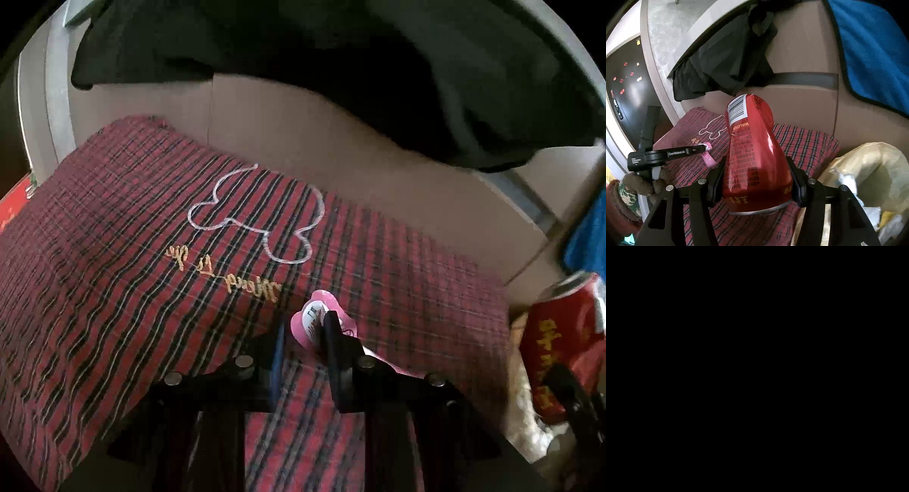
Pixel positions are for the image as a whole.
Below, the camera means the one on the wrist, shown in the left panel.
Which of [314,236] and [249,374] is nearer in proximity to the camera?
[249,374]

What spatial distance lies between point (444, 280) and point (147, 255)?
26.1cm

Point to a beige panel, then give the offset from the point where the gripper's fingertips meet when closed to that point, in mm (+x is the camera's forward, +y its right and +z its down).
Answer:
[303,124], offset (69, 0, -162)

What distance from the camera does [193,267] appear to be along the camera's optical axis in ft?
0.479

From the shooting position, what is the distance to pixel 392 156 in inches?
7.57

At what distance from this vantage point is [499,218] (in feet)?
0.606

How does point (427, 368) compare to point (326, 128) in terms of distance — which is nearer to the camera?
point (427, 368)

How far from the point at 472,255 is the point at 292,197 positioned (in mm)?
221

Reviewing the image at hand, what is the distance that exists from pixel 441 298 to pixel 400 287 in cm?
4.8

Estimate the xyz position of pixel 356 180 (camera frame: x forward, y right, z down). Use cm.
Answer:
(22.3, 5.4, -7.6)

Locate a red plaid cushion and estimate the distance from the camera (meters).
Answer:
(125, 273), 0.125 meters

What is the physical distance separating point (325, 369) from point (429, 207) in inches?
7.41

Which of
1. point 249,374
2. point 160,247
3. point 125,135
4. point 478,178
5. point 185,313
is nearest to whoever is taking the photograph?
point 249,374

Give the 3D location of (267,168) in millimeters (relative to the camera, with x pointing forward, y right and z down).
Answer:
(236, -39, -93)

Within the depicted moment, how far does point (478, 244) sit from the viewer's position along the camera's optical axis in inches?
8.51

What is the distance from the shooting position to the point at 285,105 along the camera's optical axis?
190 mm

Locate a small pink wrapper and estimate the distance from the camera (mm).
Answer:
(308, 319), 122 mm

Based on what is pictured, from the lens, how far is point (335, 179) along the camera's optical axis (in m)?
0.231

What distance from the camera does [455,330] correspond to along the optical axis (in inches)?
6.55

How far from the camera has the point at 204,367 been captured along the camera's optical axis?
0.108m
